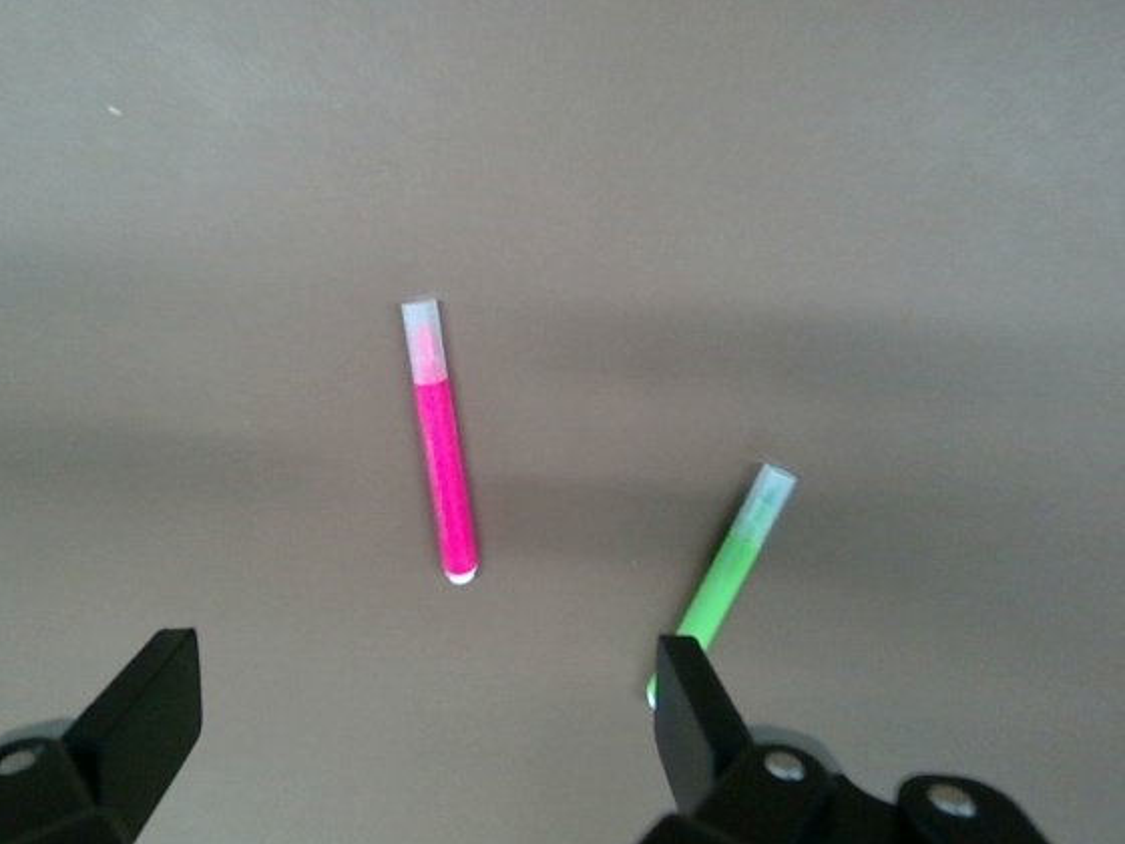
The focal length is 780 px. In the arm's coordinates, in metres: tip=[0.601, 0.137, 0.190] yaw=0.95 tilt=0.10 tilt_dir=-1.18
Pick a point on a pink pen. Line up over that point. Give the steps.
Pink pen: at (422, 318)
Going straight down, the gripper lands at: (482, 418)
Gap right in the picture: about -0.025 m
Gap up in the picture: about 0.046 m
Picture right, in the arm's axes = (cos(yaw), sin(yaw)) = (cos(0.95), sin(0.95)) = (0.582, 0.813)
Picture up, in the arm's axes = (-sin(yaw), cos(yaw)) = (-0.813, 0.582)
Move = gap right * picture right + gap up * picture up = -0.025 * (0.582, 0.813) + 0.046 * (-0.813, 0.582) = (-0.052, 0.006) m
Target = tip + move = (0.601, 0.137) + (-0.052, 0.006) = (0.549, 0.143) m
Length of the move = sqrt((-0.052)^2 + 0.006^2) = 0.052 m
Lined up before moving (within 0.02 m)? 0.052 >= 0.02, so no
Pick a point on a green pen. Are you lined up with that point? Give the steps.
Green pen: at (774, 483)
Going straight down, the gripper lands at: (482, 418)
Gap right in the picture: about 0.129 m
Gap up in the picture: about -0.028 m
Picture right, in the arm's axes = (cos(yaw), sin(yaw)) = (cos(0.95), sin(0.95)) = (0.582, 0.813)
Picture up, in the arm's axes = (-sin(yaw), cos(yaw)) = (-0.813, 0.582)
Move = gap right * picture right + gap up * picture up = 0.129 * (0.582, 0.813) + (-0.028) * (-0.813, 0.582) = (0.098, 0.089) m
Target = tip + move = (0.601, 0.137) + (0.098, 0.089) = (0.699, 0.226) m
Length of the move = sqrt(0.098^2 + 0.089^2) = 0.132 m
Lined up (within 0.02 m)? 0.132 >= 0.02, so no
